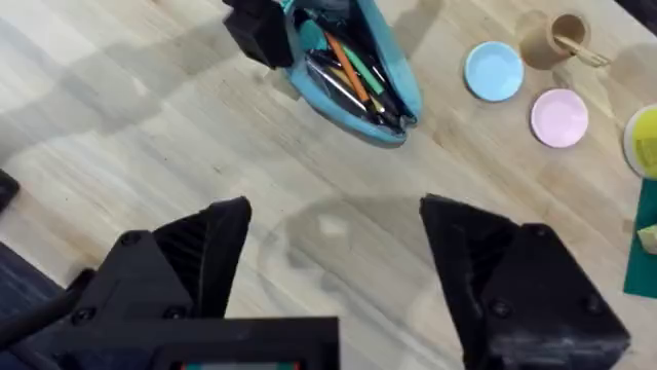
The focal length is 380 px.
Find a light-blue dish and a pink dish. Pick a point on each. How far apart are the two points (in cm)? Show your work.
Light-blue dish: pixel (494, 63), depth ≈ 50.4 cm
Pink dish: pixel (559, 112), depth ≈ 51.0 cm
Offset across the image ≈ 11.3 cm
Depth offset = 51.0 − 50.4 = 0.6 cm
Distance = √(offset across the image² + depth offset²) = √(11.3² + 0.6²) = 11.3 cm
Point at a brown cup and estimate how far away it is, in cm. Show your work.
Location: (544, 54)
Edges: (544, 20), (565, 59)
Span in pixels = √((565 − 544)² + (59 − 20)²) = 44 px
Actual span ≈ 5.5 cm
Distance = focal length × actual span ÷ span in pixels = 380 × 5.5 ÷ 44 = 47.5 cm
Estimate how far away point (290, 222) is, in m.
0.497
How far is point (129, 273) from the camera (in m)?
0.127
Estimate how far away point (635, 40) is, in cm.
52.4
